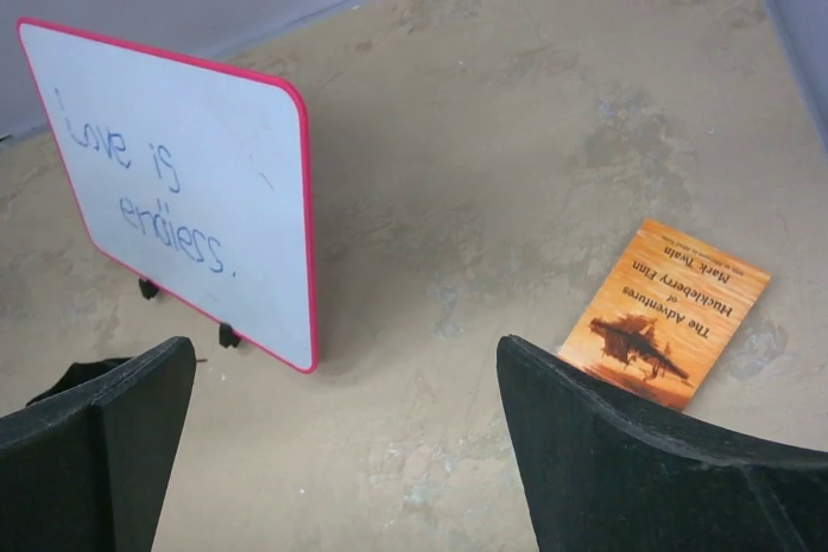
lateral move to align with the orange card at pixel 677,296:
right 11.2 inches
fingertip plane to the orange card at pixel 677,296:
7.5 inches
